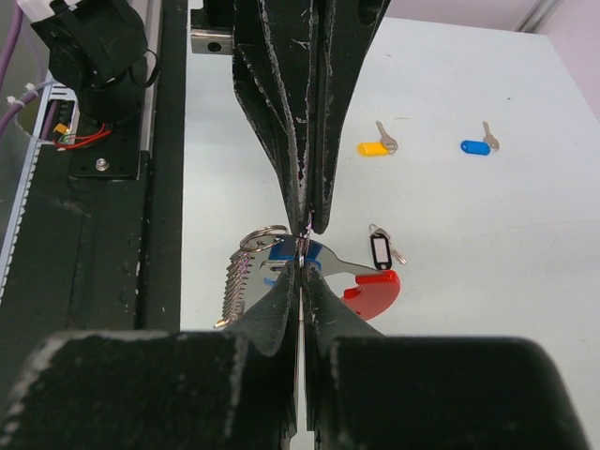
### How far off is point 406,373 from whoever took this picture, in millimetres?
32

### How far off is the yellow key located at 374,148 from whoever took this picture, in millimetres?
507

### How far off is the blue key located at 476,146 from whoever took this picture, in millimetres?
543

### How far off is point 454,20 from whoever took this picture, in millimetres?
728

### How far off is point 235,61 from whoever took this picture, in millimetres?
162

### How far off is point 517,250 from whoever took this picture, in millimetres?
475

